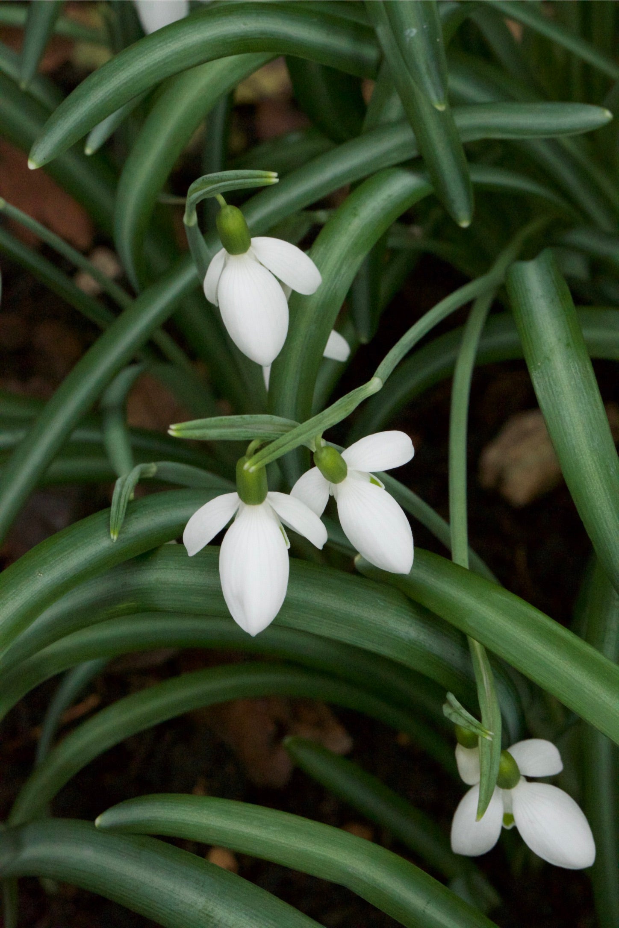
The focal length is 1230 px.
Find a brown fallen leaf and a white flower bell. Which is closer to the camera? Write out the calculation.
Brown fallen leaf: at (270, 729), depth ≈ 35.9 cm
White flower bell: at (253, 545), depth ≈ 20.8 cm
Comparison: 20.8 < 35.9
Answer: white flower bell
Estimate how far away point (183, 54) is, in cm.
24.7
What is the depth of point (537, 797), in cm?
23.1
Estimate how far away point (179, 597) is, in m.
0.24
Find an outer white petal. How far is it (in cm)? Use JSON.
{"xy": [254, 567], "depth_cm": 20.7}
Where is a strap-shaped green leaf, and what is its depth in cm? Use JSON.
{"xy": [182, 703], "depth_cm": 28.5}
